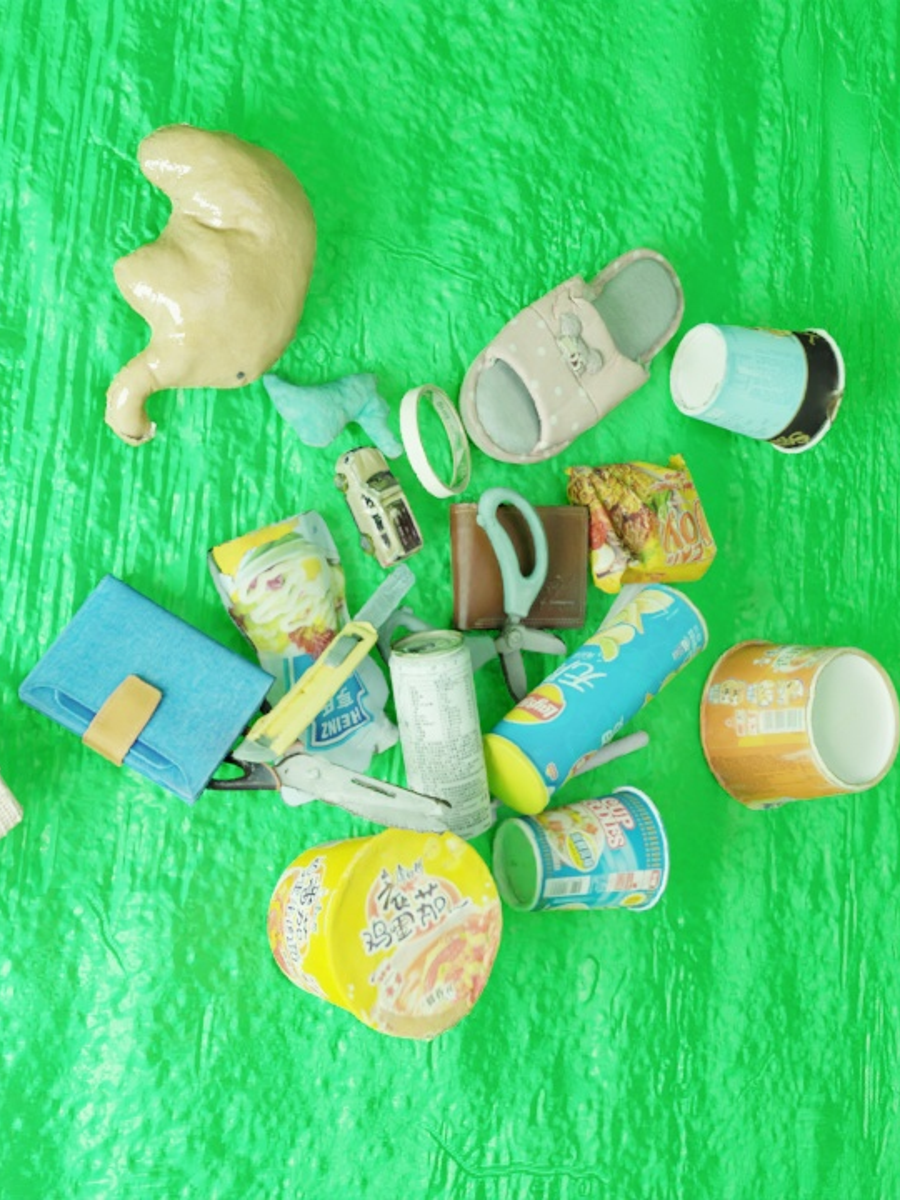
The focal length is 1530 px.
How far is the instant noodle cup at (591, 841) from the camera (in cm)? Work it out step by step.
Edges: (492, 849), (669, 849)
True size ~ 13.5 cm
Apparent size = 669 - 492 = 177 px
Distance = focal length * true size / apparent size = 1530 * 13.5 / 177 = 116.7 cm
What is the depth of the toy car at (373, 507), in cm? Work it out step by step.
Edges: (350, 450), (401, 562)
True size ~ 9.1 cm
Apparent size = sqrt((401 - 350)**2 + (562 - 450)**2) = 123 px
Distance = focal length * true size / apparent size = 1530 * 9.1 / 123 = 113.2 cm
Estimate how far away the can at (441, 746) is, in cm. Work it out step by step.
Edges: (427, 630), (457, 835)
True size ~ 15.0 cm
Apparent size = sqrt((457 - 427)**2 + (835 - 630)**2) = 207 px
Distance = focal length * true size / apparent size = 1530 * 15.0 / 207 = 110.9 cm
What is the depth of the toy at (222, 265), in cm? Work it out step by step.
Edges: (206, 129), (141, 444)
True size ~ 21.8 cm
Apparent size = sqrt((206 - 141)**2 + (444 - 129)**2) = 322 px
Distance = focal length * true size / apparent size = 1530 * 21.8 / 322 = 103.6 cm
